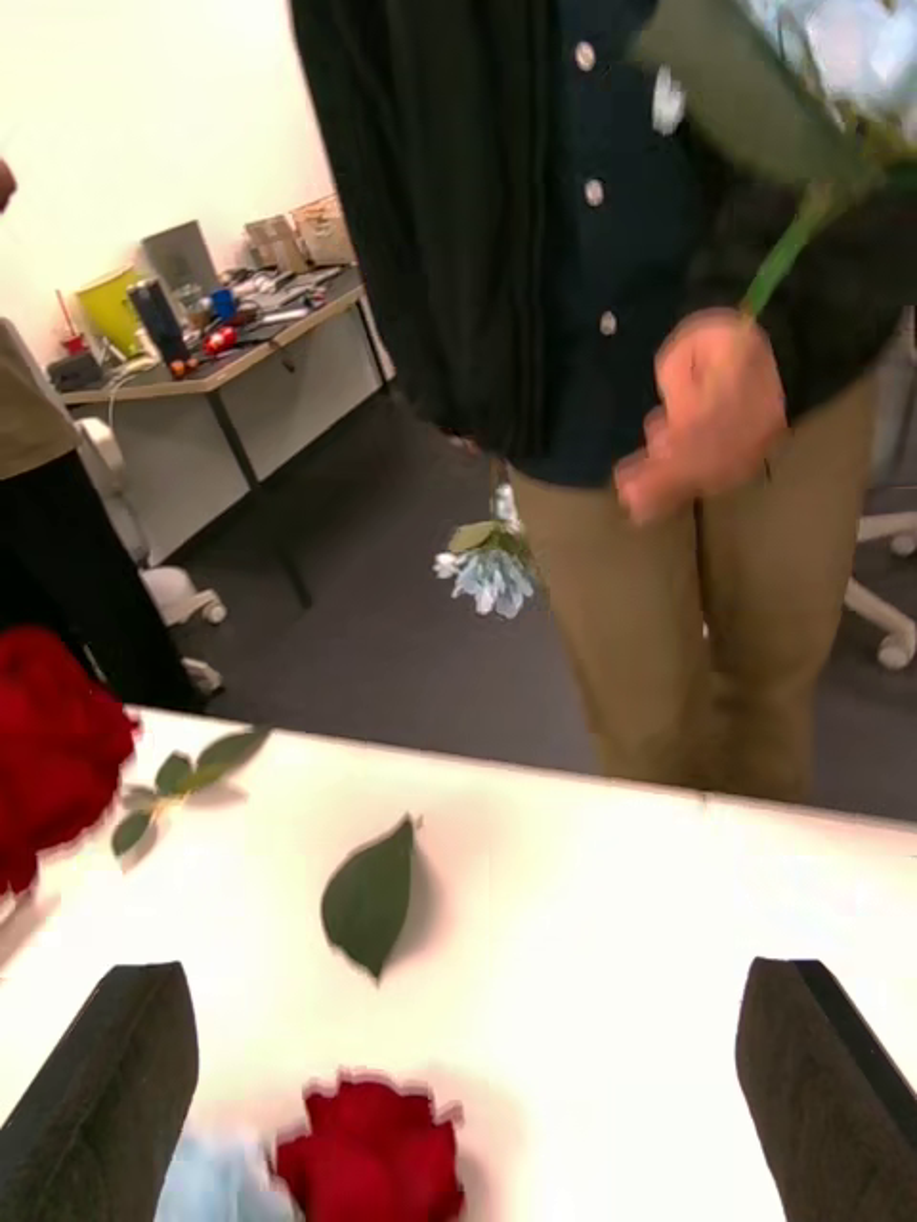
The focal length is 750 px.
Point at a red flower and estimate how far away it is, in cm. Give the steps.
Location: (354, 1152)
Opposite edges: (277, 1150), (455, 1150)
Size in the image = 455 - 277 = 178 px
Actual size: about 7.7 cm
Depth = focal length * actual size / size in the image = 750 * 7.7 / 178 = 32.4 cm
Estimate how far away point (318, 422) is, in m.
3.26
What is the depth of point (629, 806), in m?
0.49
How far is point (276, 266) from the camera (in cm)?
282.3
